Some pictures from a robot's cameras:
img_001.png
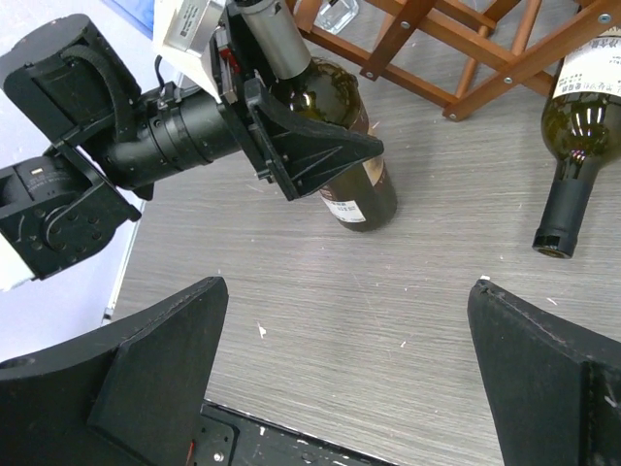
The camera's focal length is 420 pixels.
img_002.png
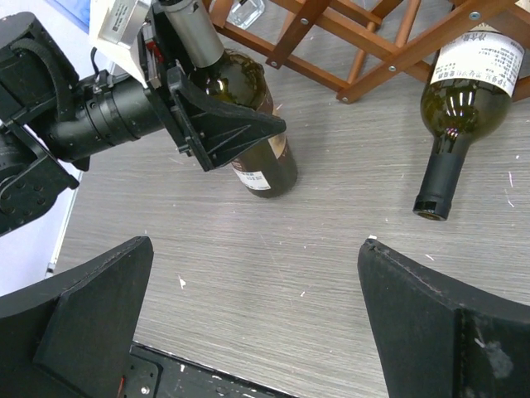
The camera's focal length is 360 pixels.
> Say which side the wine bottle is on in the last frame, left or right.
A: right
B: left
A: right
